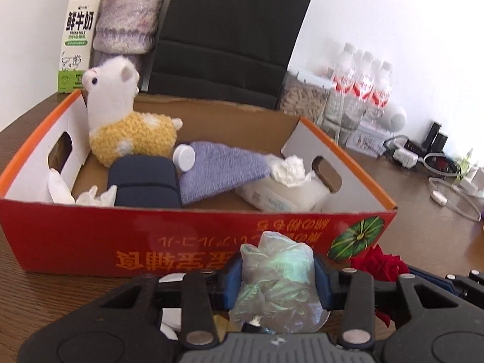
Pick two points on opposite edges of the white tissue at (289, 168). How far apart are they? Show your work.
Real size ≈ 2.9 cm
Opposite edges: (286, 158), (297, 186)
Apparent size = √((297 - 286)² + (186 - 158)²) = 30 px
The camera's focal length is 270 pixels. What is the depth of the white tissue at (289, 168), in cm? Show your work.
Depth = focal length · real size / apparent size = 270 · 2.9 / 30 = 26.1 cm
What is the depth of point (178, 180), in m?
0.26
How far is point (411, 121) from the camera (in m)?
0.74
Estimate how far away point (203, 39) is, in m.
0.42
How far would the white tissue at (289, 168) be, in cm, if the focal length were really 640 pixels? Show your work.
Depth = focal length · real size / apparent size = 640 · 2.9 / 30 = 61.9 cm
